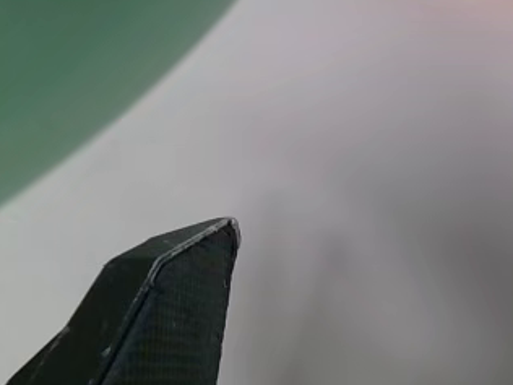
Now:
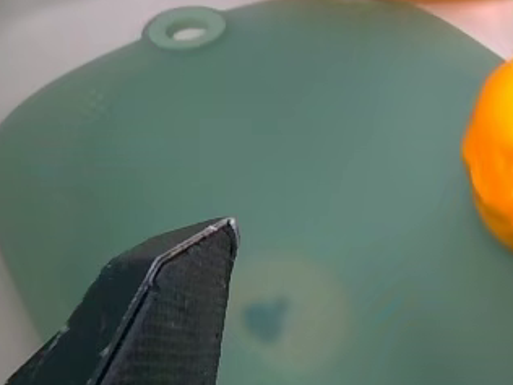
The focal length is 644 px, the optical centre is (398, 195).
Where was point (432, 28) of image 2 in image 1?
out of view
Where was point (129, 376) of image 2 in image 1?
on the gripper
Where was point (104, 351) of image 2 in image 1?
on the gripper
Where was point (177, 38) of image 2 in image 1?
out of view
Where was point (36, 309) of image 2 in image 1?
out of view
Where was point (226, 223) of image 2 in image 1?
on the gripper
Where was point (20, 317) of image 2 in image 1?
out of view
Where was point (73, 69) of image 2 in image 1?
out of view
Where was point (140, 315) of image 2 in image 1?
on the gripper
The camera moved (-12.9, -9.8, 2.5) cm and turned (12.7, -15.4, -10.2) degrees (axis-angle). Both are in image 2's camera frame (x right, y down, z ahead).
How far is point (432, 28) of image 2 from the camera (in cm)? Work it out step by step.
In image 1: out of view, so can't triangulate
Depth by eye ≈ 30.8 cm
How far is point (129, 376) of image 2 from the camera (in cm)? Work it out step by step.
In image 1: it moves with the camera, so can't triangulate
Depth by eye ≈ 6.4 cm
